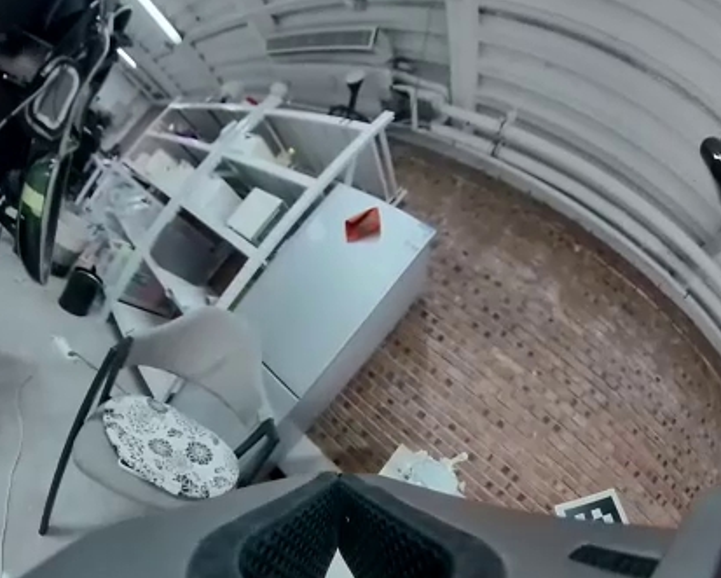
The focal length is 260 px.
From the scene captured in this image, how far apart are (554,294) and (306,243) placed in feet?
4.794

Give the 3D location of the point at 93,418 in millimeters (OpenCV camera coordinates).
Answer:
(-645, 284, 407)

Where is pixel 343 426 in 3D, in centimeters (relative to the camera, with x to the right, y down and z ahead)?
(-9.3, 80.2, 140.6)

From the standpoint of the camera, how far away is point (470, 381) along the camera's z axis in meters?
1.369

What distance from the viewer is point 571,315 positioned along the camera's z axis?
138.9 centimetres

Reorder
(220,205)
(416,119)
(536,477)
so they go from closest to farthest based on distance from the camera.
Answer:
(536,477) < (220,205) < (416,119)

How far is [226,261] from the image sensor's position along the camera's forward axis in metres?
1.977

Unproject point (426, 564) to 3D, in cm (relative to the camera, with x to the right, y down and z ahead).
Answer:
(2.2, 7.8, 5.1)

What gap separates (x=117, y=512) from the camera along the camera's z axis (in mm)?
281

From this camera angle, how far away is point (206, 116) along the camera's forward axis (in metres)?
2.156

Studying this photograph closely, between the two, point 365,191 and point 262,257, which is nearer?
point 262,257

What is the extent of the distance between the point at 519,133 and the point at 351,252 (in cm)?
133.1

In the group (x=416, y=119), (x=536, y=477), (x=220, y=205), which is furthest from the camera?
(x=416, y=119)

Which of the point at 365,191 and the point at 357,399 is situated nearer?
the point at 357,399

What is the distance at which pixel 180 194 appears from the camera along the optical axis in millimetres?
1540

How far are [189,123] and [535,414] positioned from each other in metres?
3.977

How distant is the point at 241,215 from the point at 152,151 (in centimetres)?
212.1

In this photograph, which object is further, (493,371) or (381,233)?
(493,371)

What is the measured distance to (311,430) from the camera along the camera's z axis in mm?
1430

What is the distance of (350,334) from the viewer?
3.222 feet

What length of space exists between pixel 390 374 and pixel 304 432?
23.78 inches

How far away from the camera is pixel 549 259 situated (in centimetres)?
155.2

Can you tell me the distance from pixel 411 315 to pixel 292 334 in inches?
31.93
